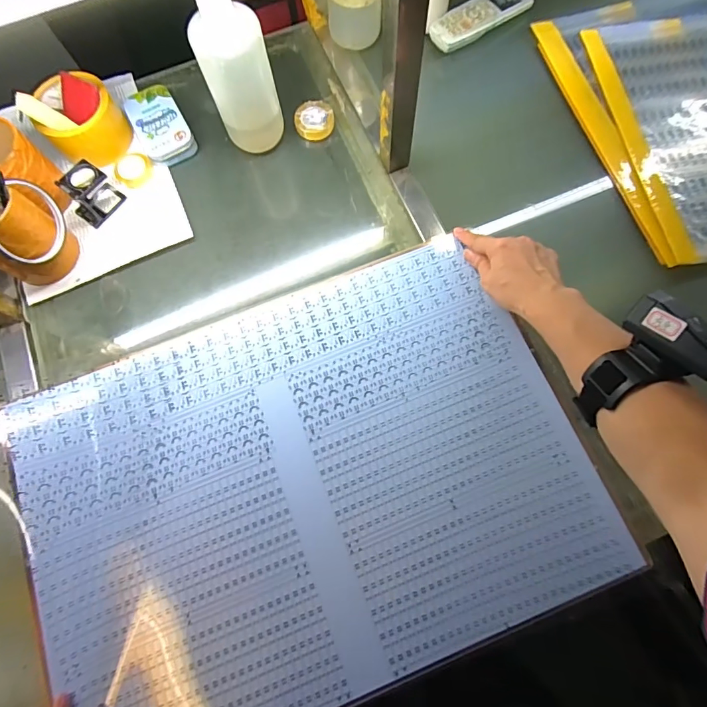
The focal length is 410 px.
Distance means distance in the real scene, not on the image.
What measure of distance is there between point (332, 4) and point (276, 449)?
0.594 metres

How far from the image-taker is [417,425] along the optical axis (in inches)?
17.31

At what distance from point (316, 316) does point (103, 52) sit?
1.501 m

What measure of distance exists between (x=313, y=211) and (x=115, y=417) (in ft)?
1.091

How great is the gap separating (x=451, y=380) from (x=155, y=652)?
1.310 feet

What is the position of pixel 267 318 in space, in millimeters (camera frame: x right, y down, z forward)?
(-100, -41, 479)

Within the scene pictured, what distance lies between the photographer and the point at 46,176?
495 millimetres

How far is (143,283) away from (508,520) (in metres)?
0.493

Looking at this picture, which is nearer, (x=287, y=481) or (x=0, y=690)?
(x=287, y=481)

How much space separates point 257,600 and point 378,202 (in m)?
0.468

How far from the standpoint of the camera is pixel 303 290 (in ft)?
1.605

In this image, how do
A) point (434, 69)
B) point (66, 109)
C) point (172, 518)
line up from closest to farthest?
point (172, 518) → point (66, 109) → point (434, 69)

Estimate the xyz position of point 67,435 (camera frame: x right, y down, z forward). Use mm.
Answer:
(-289, 82, 418)

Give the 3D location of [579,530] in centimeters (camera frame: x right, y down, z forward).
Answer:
(21.4, 16.8, 38.5)

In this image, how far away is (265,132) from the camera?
521 mm

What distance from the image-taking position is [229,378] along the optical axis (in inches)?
18.17

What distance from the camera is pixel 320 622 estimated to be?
1.297ft

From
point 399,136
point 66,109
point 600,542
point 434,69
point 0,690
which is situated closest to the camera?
point 600,542

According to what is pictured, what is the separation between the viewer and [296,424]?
44.4cm

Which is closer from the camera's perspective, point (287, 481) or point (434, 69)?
point (287, 481)

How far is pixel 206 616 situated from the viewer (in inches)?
15.87

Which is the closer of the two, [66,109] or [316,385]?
[316,385]

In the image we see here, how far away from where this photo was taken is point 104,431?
43.4cm
